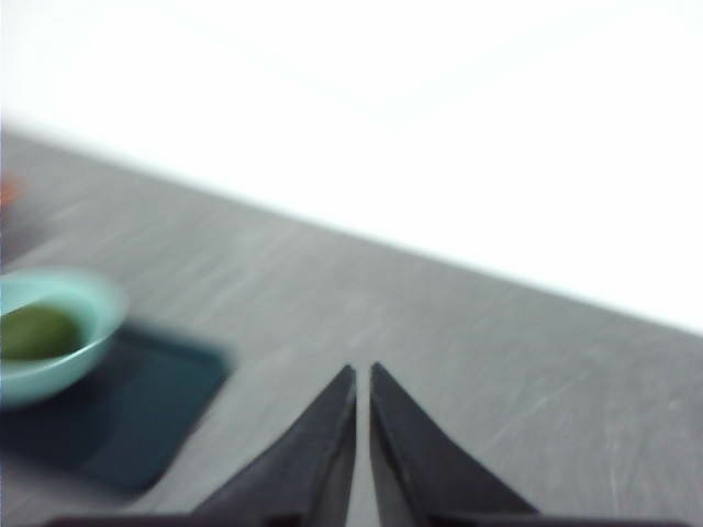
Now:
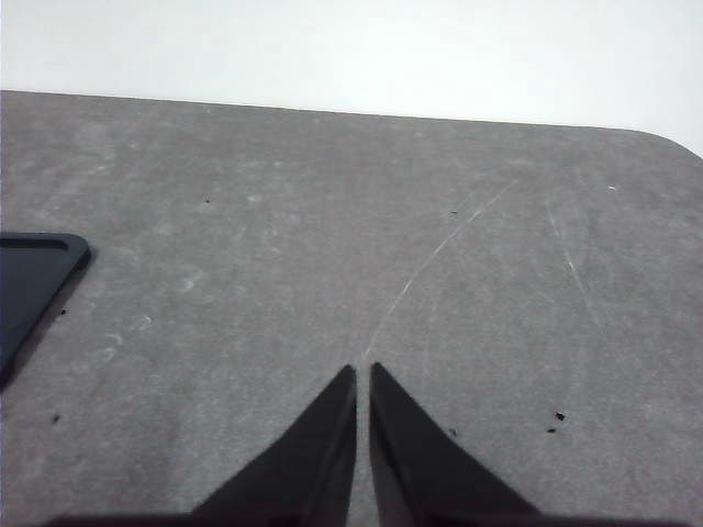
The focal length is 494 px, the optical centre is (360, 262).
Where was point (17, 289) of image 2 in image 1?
[174, 395]
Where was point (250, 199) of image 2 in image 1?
[352, 343]
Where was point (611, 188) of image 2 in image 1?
[675, 406]
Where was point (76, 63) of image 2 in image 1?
[241, 178]
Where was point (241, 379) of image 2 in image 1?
hidden
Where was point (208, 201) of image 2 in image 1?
[318, 337]
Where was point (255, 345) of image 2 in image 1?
hidden
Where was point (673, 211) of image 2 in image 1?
out of view
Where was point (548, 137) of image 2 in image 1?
[628, 331]
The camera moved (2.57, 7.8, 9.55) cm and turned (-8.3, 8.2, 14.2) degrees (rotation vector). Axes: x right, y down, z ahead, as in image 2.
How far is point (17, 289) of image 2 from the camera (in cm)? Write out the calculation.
In image 1: (174, 395)
Lens distortion: small
Corrected for the turn = (174, 395) rotated by (8.3, -8.2, -14.2) degrees = (129, 378)
Disparity in x = 129 − 17 = 112 px
Pixels from centre = 129 − 360 = -231 px
Depth = (focal length × move right − pixels from centre × move ahead) / disparity = (494 × 2.57 − (-231) × 9.55) / 112 = (1269.58 − (-2206.05)) / 112 = 3475.63 / 112 = 31.0 cm
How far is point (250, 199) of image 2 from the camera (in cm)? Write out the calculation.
In image 1: (352, 343)
Lens distortion: small
Corrected for the turn = (352, 343) rotated by (8.3, -8.2, -14.2) degrees = (293, 280)
Disparity in y = 280 − 199 = 81 px
Pixels from centre = 280 − 262 = 18 px
Depth = (focal length × move down − pixels from centre × move ahead) / disparity = (494 × 7.8 − 18 × 9.55) / 81 = (3853.2 − 171.9) / 81 = 3681.3 / 81 = 45.4 cm
